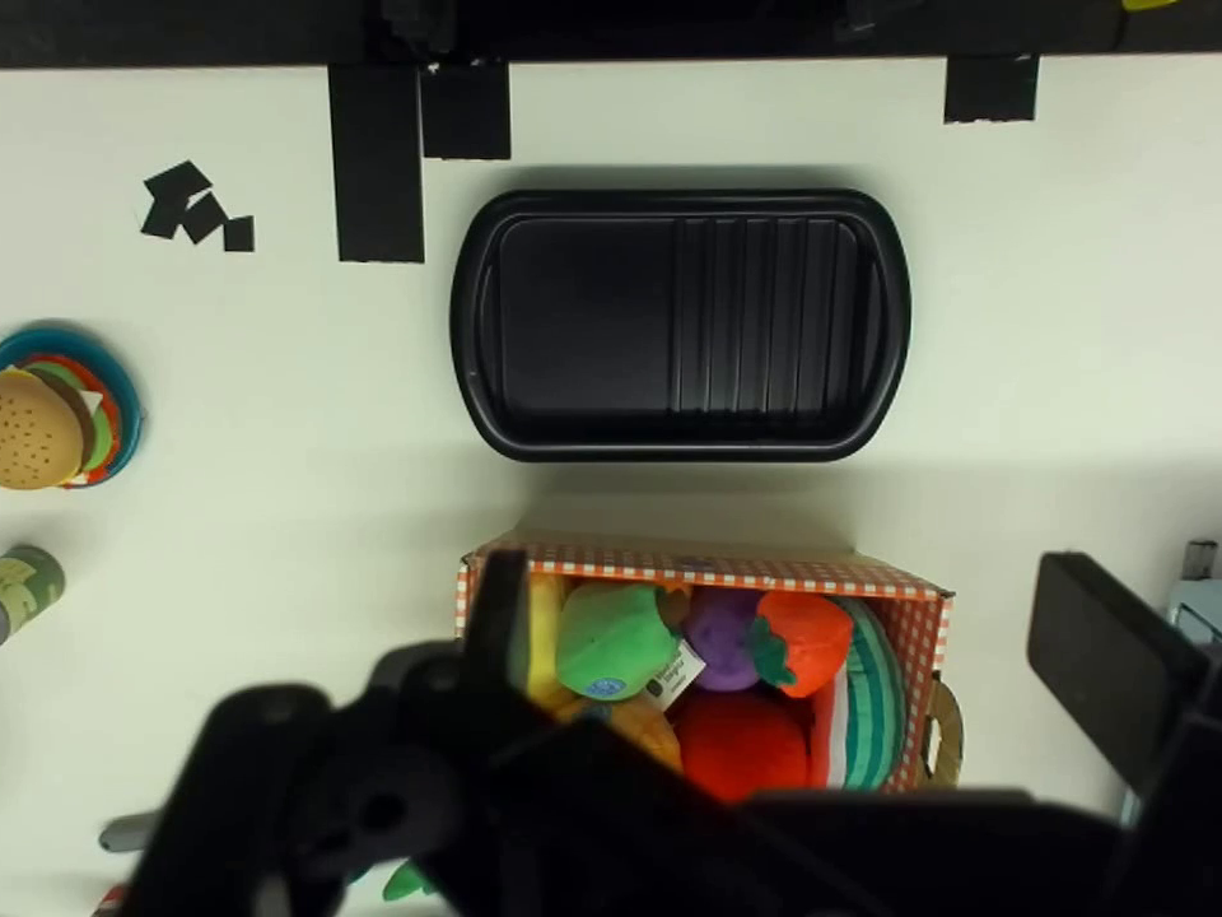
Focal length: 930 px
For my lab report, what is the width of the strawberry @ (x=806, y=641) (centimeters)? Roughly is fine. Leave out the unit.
5
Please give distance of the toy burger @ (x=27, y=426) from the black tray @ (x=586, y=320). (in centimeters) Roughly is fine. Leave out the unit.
31
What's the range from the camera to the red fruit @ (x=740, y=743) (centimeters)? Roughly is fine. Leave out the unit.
52
